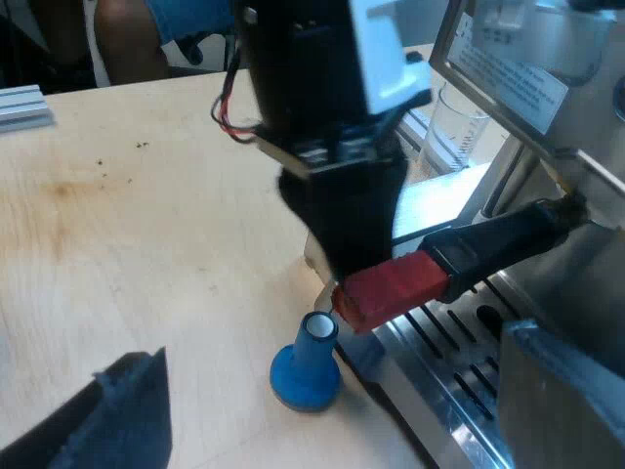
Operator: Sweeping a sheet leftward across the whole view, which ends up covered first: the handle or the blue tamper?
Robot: the handle
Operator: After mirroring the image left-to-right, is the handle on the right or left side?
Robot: left
